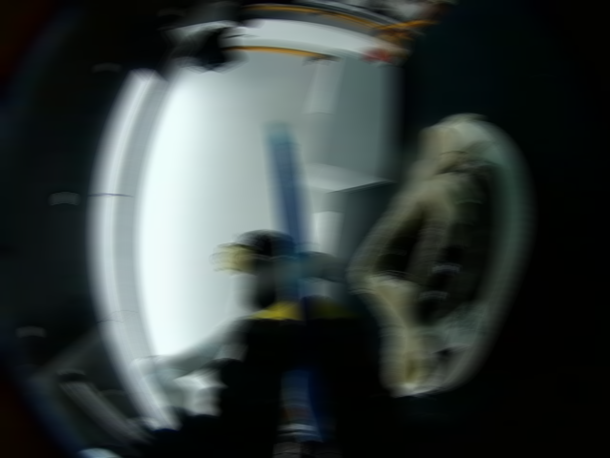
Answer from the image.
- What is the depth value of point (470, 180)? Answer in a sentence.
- It's 10.1 cm away.
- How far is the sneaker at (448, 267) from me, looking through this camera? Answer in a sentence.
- I'd say 9.6 cm.
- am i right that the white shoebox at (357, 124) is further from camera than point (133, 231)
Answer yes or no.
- No.
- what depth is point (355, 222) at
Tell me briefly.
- Somewhere near 48.0 cm.
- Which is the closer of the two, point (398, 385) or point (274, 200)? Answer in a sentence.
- Point (398, 385) is nearer the lens.
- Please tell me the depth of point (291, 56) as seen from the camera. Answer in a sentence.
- It's about 137.4 cm away.
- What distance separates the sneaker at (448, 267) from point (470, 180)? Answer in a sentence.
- That's roughly 6.3 cm.
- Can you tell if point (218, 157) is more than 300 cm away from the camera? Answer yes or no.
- No.
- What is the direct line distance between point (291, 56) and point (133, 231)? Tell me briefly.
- Estimated: 229.0 cm.
